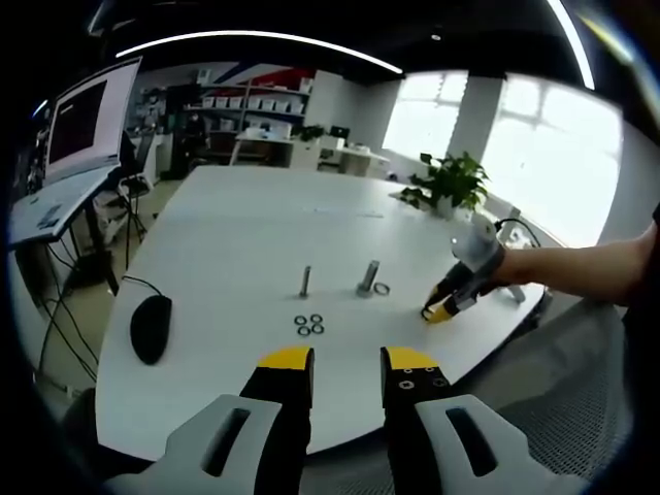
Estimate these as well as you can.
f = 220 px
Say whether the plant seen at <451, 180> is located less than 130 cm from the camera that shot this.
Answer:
Yes.
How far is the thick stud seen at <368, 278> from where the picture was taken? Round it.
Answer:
Approx. 38 cm.
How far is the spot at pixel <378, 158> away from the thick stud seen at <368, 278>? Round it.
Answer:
Approx. 329 cm.
